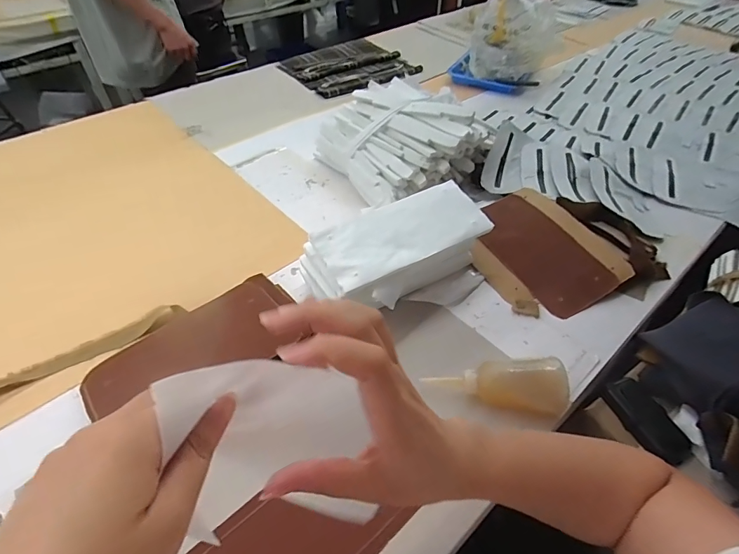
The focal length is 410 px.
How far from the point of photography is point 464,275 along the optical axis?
0.664m

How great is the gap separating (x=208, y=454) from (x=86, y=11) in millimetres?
1534

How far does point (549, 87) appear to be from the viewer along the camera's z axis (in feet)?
3.796

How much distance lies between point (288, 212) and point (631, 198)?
66.9 cm

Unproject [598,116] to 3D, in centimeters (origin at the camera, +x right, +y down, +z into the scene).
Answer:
(56.9, -40.0, 101.7)

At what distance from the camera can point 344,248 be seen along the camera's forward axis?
0.570 metres

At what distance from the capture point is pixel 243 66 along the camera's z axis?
180.4 cm

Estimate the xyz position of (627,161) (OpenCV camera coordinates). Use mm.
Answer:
(546, -245, 869)

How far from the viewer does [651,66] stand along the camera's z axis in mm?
1241

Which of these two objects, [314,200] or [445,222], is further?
[314,200]

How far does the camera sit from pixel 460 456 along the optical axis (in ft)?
0.835

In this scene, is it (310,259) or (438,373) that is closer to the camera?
(438,373)

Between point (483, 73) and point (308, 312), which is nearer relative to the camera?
point (308, 312)

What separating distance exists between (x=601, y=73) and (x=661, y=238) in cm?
75.0

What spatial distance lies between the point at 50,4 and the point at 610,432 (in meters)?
2.258

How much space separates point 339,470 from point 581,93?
123.8cm

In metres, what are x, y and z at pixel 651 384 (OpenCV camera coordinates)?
(0.384, 0.147, 0.558)

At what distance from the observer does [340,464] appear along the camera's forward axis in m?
0.227

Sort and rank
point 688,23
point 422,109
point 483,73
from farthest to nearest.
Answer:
point 688,23
point 483,73
point 422,109

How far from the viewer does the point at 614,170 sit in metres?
0.831

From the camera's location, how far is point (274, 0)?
2099mm

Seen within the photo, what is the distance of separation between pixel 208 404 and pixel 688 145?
1.164 meters

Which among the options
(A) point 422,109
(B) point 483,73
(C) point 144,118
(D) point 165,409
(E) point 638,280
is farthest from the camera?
(B) point 483,73
